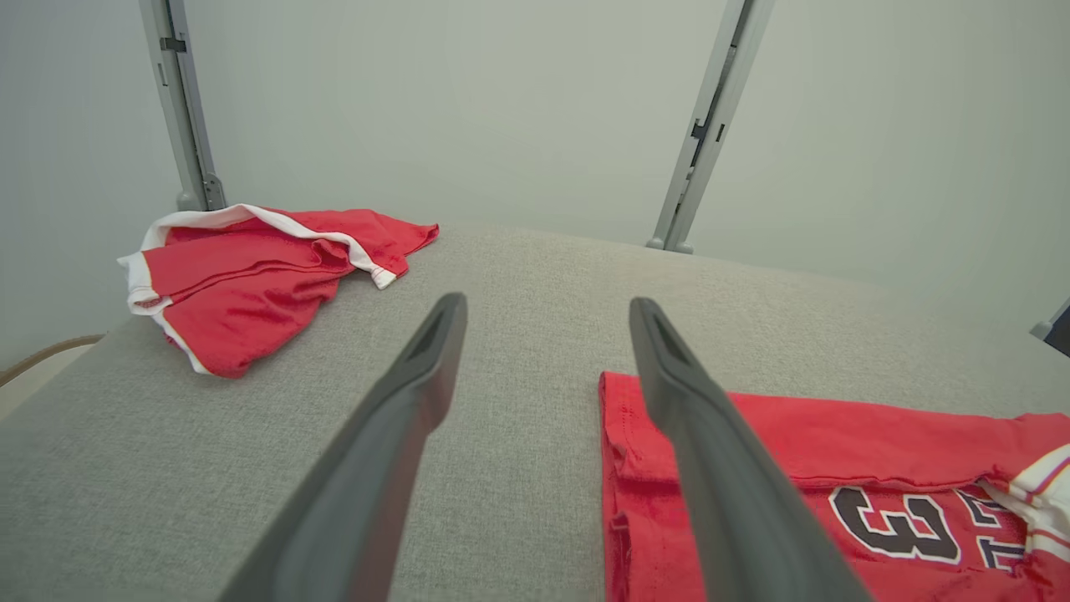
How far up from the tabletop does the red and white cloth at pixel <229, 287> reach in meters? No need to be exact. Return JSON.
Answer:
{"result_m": 0.04}
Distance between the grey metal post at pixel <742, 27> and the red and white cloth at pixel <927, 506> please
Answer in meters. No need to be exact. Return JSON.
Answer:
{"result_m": 0.79}
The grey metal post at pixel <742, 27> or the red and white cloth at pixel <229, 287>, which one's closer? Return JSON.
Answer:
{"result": "red and white cloth"}
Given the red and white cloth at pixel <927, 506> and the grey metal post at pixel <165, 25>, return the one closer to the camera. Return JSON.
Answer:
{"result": "red and white cloth"}
